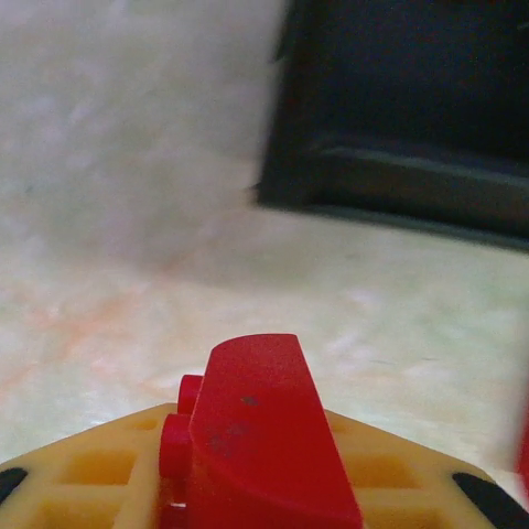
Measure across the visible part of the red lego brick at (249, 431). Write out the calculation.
Actual size: about 2.1 cm
Edge pixels: (189, 431), (332, 431)
Apparent size = 332 - 189 = 143 px
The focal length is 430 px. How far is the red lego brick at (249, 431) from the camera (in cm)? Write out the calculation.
Depth = focal length * actual size / apparent size = 430 * 2.1 / 143 = 6.3 cm
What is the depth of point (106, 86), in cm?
14.8
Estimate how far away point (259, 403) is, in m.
0.071
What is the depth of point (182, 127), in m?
0.149
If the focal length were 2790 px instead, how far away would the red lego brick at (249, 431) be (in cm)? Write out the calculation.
Depth = focal length * actual size / apparent size = 2790 * 2.1 / 143 = 41.0 cm
